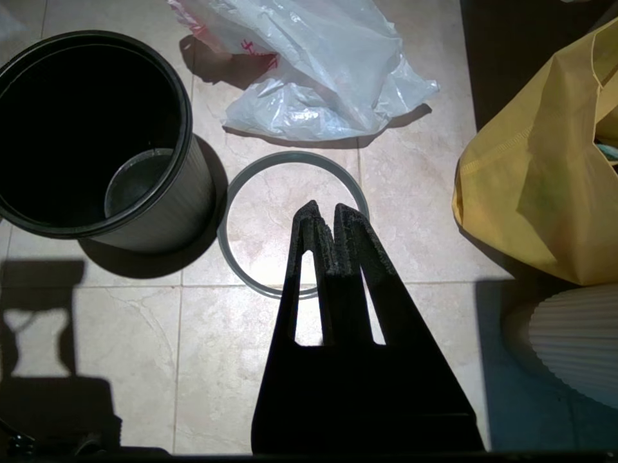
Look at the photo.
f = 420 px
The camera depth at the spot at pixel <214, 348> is 66.0 centimeters.
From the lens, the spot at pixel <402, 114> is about 69.3 centimeters away.
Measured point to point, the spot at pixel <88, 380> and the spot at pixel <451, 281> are 60.7 centimeters apart.
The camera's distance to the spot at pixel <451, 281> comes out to 68.7 centimeters.
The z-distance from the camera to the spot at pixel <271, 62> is 75.5 centimeters.
